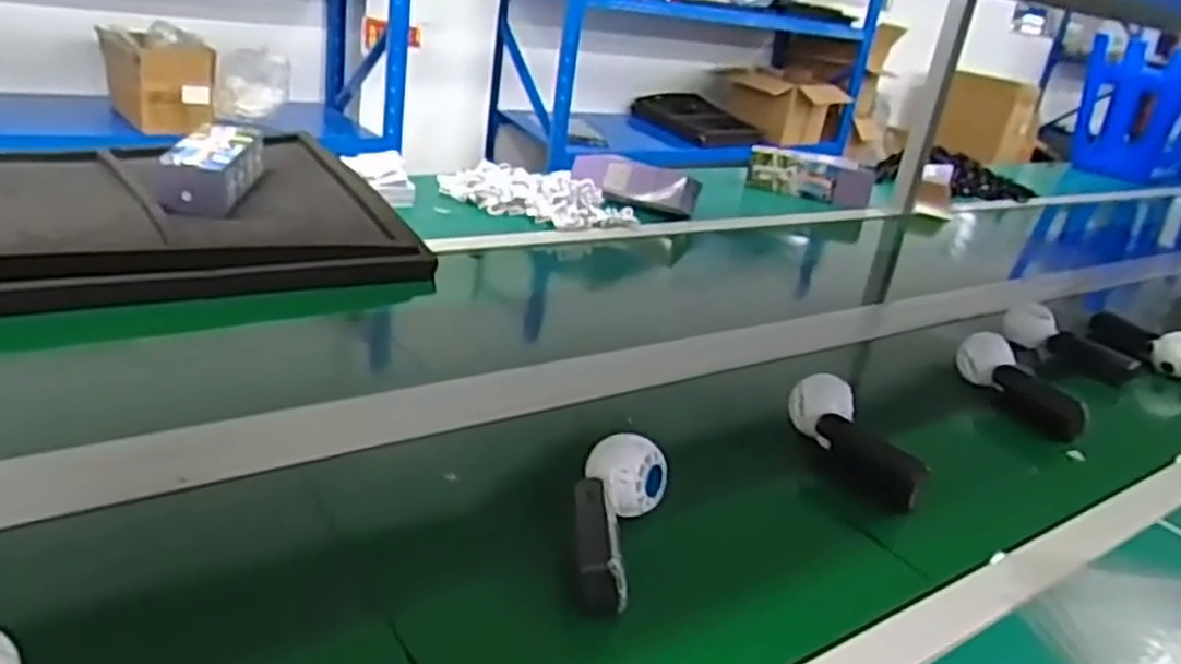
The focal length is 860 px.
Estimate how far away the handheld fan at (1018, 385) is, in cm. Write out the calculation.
Edge pixels: (960, 343), (1085, 426)
Real span ~ 17.9 cm
Span in the image = sqrt((1085 - 960)**2 + (426 - 343)**2) = 150 px
Depth = focal length * real span / span in the image = 860 * 17.9 / 150 = 102.6 cm
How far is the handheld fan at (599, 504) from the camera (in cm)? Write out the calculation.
Edge pixels: (645, 436), (585, 610)
Real span ~ 13.8 cm
Span in the image = sqrt((645 - 585)**2 + (610 - 436)**2) = 184 px
Depth = focal length * real span / span in the image = 860 * 13.8 / 184 = 64.5 cm
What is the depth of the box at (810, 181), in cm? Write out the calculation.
Edge pixels: (750, 161), (872, 190)
Real span ~ 27.6 cm
Span in the image = sqrt((872 - 750)**2 + (190 - 161)**2) = 125 px
Depth = focal length * real span / span in the image = 860 * 27.6 / 125 = 189.9 cm
